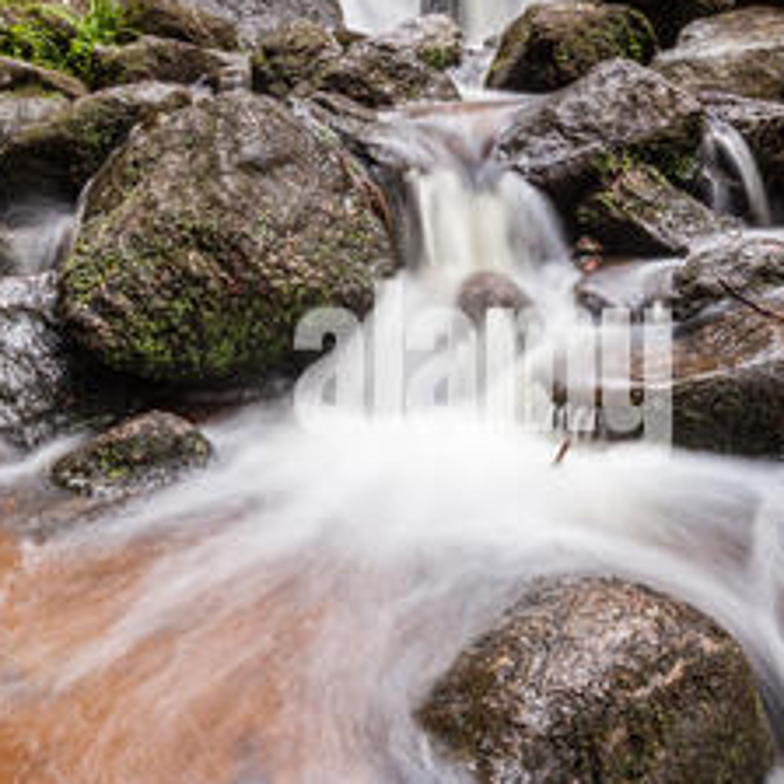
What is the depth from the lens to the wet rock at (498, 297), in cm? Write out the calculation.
Edge pixels: (456, 297), (529, 297)
Real span parallel to the image plane ≈ 39.7 cm
Apparent span = 529 - 456 = 73 px
Focal length ≈ 840 px
Distance = focal length · real span / apparent span = 840 · 39.7 / 73 = 456.8 cm
